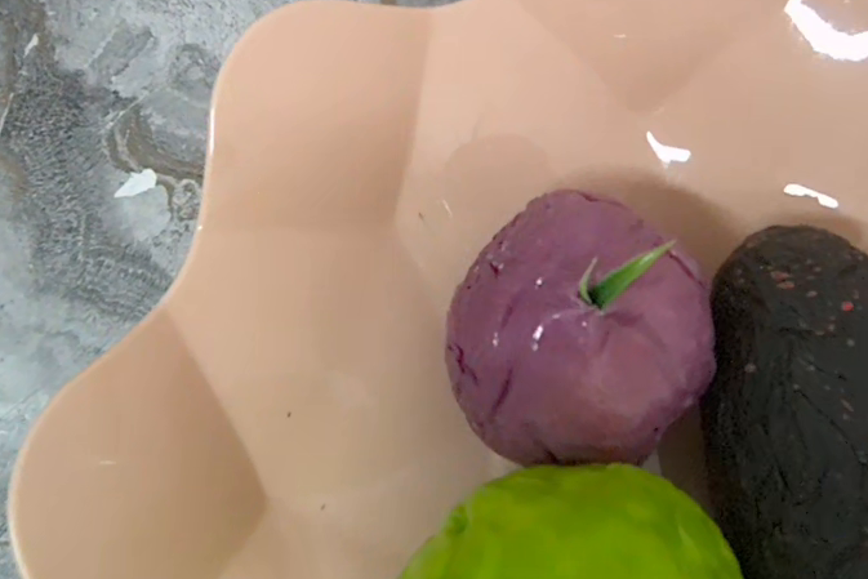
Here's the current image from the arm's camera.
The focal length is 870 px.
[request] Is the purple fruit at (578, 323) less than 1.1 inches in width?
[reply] No.
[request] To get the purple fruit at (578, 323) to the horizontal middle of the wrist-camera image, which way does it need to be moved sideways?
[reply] Left.
